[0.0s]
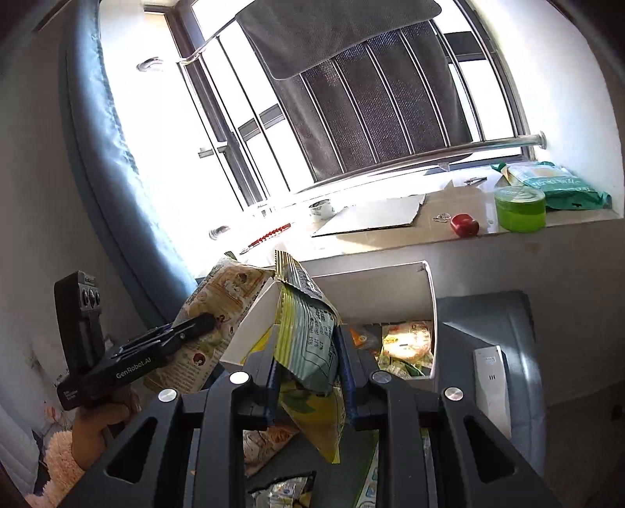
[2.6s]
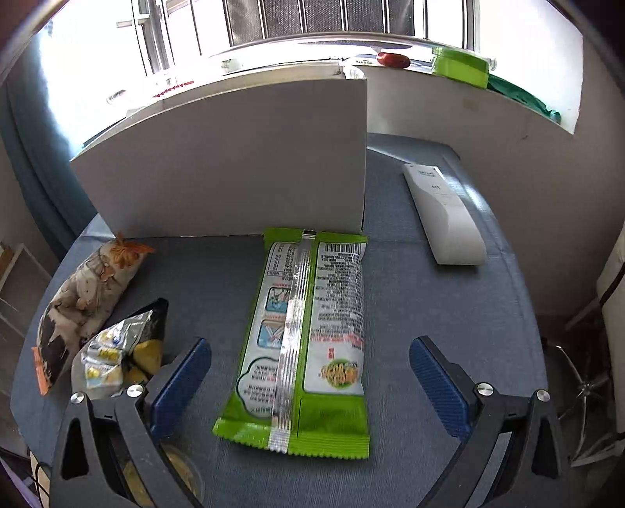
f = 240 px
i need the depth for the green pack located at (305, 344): 11.9 cm
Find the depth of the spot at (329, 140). 12.5 cm
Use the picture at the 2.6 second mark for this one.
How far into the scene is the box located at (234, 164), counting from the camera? 14.3 cm
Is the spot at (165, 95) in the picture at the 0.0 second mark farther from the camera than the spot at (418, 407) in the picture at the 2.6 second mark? Yep
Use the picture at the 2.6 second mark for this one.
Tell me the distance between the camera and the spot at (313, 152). 13.2 cm
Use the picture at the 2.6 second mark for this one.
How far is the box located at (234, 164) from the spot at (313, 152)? 5.2 cm
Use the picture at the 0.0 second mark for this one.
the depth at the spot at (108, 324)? 73.8 cm
